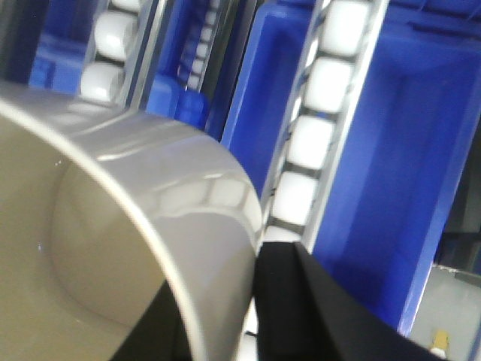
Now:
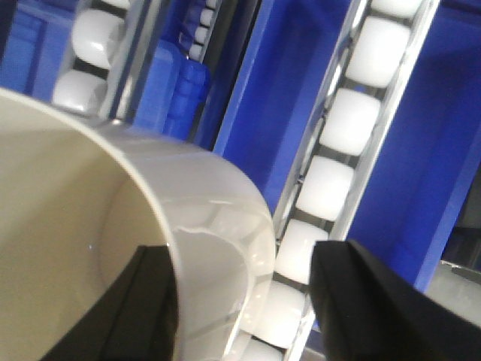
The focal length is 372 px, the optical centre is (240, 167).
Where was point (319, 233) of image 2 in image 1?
[295, 236]
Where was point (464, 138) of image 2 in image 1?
[447, 147]
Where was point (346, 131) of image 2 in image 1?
[309, 148]
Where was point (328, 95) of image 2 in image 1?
[291, 118]
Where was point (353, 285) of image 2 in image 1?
on the gripper
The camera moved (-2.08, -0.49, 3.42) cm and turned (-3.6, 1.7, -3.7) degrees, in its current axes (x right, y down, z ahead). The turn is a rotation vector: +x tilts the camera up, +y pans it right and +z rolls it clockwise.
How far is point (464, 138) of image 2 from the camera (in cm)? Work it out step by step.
In image 1: (447, 147)
Lens distortion: small
With the camera's turn undone = (447, 147) rotated by (3.6, -1.7, 3.7) degrees = (435, 137)
Shift in x = 435 − 464 = -29 px
Pixels from centre = 435 − 240 = 195 px
Depth = (focal length × move right − pixels from centre × move ahead) ÷ shift = (372 × (-2.08) − 195 × 3.42) ÷ (-29) = (-773.76 − 666.9) ÷ (-29) = -1440.66 ÷ (-29) = 49.7 cm
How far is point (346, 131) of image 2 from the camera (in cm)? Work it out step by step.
In image 1: (309, 148)
Lens distortion: small
With the camera's turn undone = (309, 148) rotated by (3.6, -1.7, 3.7) degrees = (300, 129)
Shift in x = 300 − 346 = -46 px
Pixels from centre = 300 − 240 = 60 px
Depth = (focal length × move right − pixels from centre × move ahead) ÷ shift = (372 × (-2.08) − 60 × 3.42) ÷ (-46) = (-773.76 − 205.2) ÷ (-46) = -978.96 ÷ (-46) = 21.3 cm
